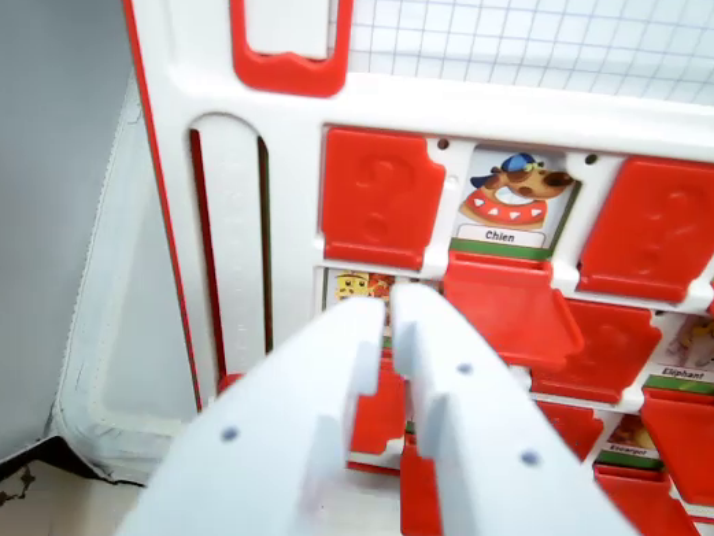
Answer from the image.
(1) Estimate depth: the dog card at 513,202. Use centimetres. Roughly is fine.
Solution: 12
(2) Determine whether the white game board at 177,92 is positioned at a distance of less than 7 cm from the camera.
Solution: No
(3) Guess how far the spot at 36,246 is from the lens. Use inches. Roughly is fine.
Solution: 7
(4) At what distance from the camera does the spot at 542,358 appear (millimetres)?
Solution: 97
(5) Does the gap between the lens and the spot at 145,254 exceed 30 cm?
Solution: No
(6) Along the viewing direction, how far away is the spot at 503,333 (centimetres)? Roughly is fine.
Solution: 10
